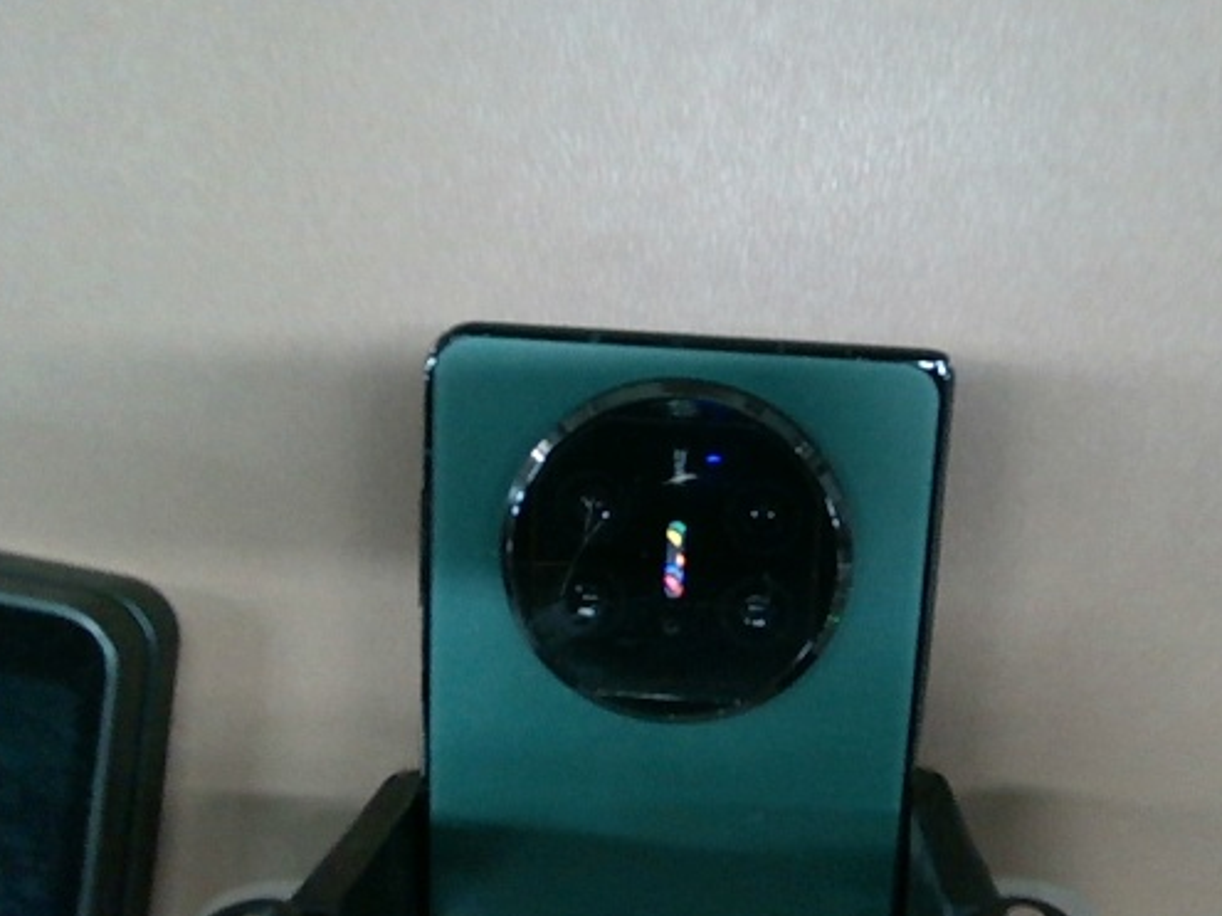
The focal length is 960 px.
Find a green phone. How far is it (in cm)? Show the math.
Pixel: (680, 690)
Endpoints: (426, 676), (920, 694)
Size in pixels = sqrt((920 - 426)^2 + (694 - 676)^2) = 494 px
Physical size: about 6.8 cm
Distance = focal length * physical size / size in pixels = 960 * 6.8 / 494 = 13.2 cm
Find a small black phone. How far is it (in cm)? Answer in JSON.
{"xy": [13, 764], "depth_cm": 13.4}
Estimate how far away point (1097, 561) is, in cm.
14.1
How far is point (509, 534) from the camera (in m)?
0.125
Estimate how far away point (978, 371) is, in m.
0.137
